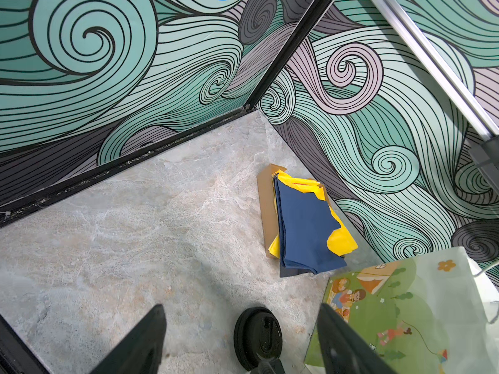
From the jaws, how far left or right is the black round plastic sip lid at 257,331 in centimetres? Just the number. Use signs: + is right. 2.8
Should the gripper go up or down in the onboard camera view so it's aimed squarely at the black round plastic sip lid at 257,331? down
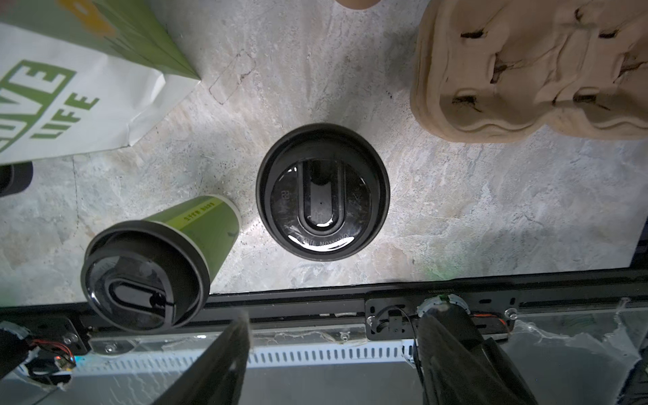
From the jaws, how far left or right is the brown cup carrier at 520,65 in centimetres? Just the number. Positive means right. 14.7
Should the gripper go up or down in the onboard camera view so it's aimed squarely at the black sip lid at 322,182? up
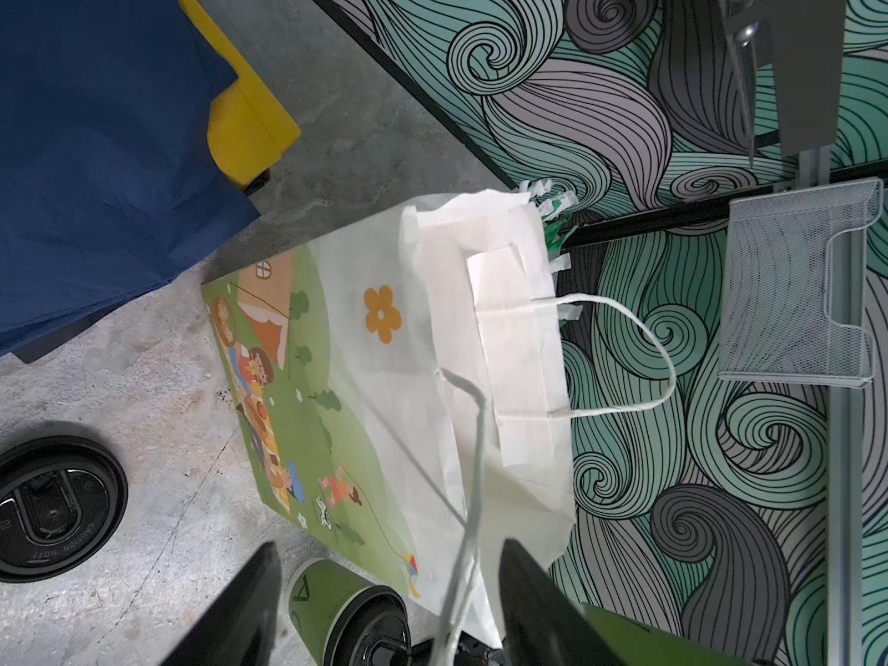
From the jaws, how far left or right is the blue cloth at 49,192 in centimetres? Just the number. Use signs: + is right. -19.8
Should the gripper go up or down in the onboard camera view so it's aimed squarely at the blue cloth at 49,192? up
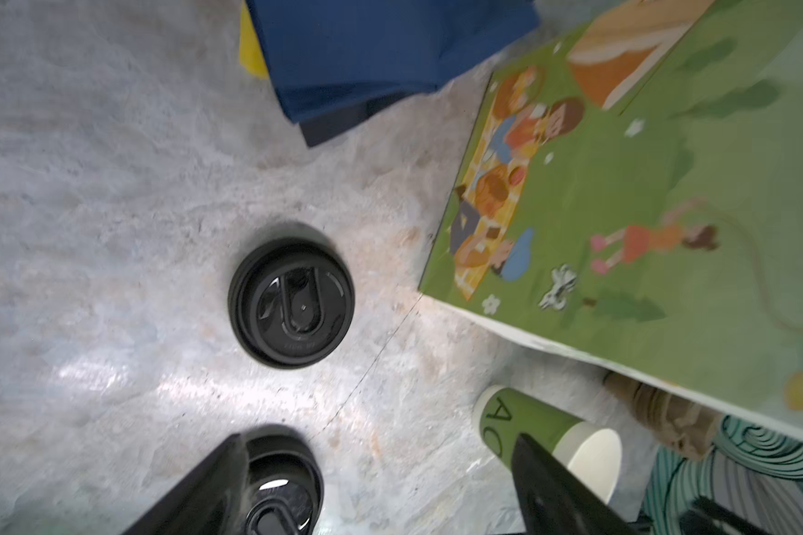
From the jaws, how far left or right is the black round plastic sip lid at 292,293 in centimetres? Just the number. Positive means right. -5.6
